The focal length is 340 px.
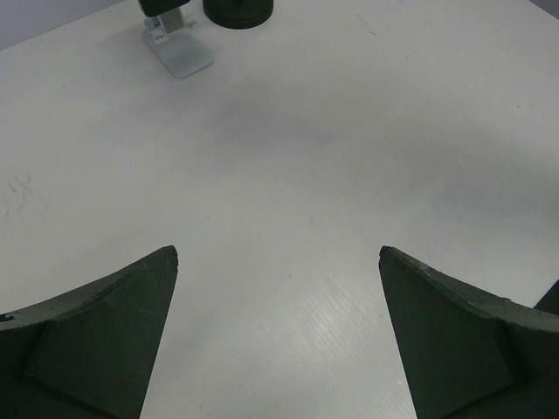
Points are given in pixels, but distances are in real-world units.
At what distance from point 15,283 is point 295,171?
12.90 inches

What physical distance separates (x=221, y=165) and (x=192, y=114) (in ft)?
0.292

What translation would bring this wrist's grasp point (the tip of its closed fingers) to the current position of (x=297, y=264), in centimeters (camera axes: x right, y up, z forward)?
(1.9, -3.7, 22.7)

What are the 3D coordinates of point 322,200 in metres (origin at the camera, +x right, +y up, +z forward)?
(0.049, 0.018, 0.411)

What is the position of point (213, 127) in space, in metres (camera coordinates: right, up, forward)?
(-0.089, 0.113, 0.445)

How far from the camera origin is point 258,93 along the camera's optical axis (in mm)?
474

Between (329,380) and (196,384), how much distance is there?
0.128m

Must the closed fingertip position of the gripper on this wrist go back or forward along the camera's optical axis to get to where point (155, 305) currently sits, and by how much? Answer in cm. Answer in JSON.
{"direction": "back", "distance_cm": 2.6}

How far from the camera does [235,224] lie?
1.285 feet

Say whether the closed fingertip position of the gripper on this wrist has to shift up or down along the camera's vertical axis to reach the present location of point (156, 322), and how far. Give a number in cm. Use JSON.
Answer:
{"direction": "down", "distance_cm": 2.2}

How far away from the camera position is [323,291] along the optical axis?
0.366 meters

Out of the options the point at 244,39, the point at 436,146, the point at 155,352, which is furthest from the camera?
the point at 244,39

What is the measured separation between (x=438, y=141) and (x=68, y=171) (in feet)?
1.544

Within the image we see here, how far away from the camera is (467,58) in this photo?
0.526 metres

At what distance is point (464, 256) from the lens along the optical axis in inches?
15.40

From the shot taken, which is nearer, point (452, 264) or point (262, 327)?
point (262, 327)

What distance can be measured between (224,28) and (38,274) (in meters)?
0.422

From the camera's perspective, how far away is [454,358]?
84 millimetres

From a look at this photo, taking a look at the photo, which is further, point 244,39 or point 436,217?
point 244,39

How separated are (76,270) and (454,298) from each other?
38.1cm

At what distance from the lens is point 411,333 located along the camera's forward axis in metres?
0.112

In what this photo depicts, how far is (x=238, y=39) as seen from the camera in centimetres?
51.5

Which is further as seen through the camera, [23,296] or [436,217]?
[436,217]

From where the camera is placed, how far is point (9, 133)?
427 mm

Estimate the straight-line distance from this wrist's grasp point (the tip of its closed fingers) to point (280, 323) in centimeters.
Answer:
22.1

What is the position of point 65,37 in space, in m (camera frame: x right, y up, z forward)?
(-0.318, 0.262, 0.500)

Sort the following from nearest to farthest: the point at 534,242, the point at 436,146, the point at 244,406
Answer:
the point at 244,406 → the point at 534,242 → the point at 436,146
